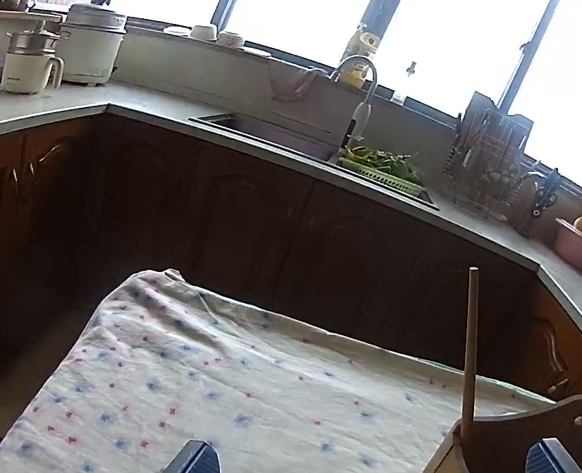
Is distance camera to the spot at (555,213) smaller than 3 ft?
No
Depth-wise, which is further back, the spot at (150,312) or the spot at (455,58)?
The spot at (455,58)
How far away does the spot at (452,113) sit from the point where this was shot? A rough figure will do.
6 ft
